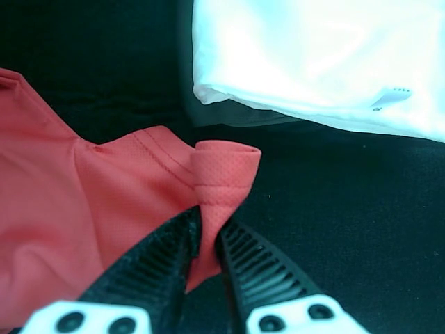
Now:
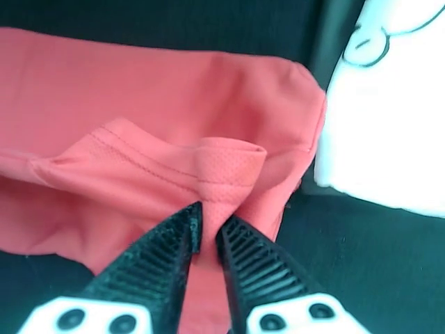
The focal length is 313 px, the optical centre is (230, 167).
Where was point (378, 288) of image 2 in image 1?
[317, 260]
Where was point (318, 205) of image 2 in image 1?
hidden
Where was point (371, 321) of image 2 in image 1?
hidden
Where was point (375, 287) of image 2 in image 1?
[313, 259]
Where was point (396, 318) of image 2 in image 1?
[347, 297]
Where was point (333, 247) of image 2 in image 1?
[252, 213]
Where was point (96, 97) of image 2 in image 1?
out of view
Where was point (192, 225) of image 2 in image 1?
moved
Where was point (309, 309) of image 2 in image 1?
on the gripper
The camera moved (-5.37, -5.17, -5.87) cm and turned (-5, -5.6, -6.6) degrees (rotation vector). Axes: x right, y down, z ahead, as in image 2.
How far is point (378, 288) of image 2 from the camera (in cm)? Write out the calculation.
Match in image 1: (317, 260)
Lens distortion: small
Without the rotation = (317, 260) rotated by (5, 5.6, 6.6) degrees = (338, 244)
Shift in y = 244 − 288 = -44 px
Pixels from centre = 244 − 167 = 77 px
Depth = (focal length × move down − pixels from centre × move ahead) ÷ shift = (313 × (-5.17) − 77 × (-5.87)) ÷ (-44) = (-1618.21 − (-451.99)) ÷ (-44) = -1166.22 ÷ (-44) = 26.5 cm
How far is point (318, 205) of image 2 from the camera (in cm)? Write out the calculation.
Match in image 1: hidden, so can't triangulate
Depth by eye ≈ 25.3 cm
